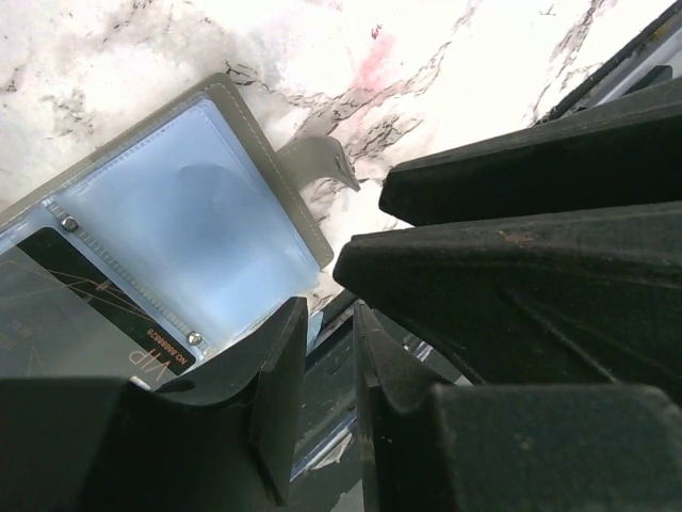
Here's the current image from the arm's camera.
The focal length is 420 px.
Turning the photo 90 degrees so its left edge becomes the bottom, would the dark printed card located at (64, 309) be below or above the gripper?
below
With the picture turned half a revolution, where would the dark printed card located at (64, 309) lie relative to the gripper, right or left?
right
